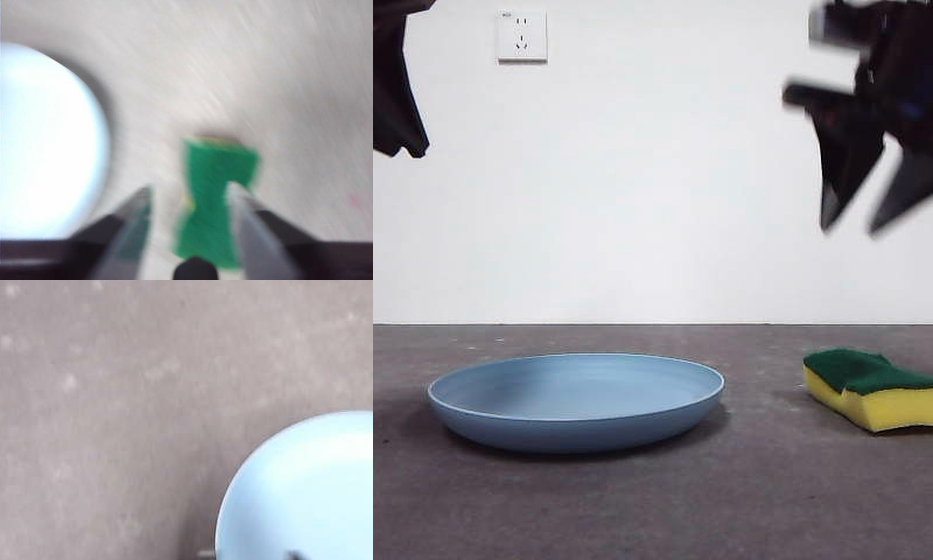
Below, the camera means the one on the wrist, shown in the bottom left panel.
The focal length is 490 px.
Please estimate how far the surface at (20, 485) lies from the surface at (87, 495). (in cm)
About 5.1 centimeters
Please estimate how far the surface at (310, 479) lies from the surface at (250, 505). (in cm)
About 4.9 centimeters
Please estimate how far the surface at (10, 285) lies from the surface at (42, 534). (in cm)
About 28.4 centimeters
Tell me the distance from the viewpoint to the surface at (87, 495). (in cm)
About 36.0 centimeters
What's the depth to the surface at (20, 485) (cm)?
About 37.2 centimeters
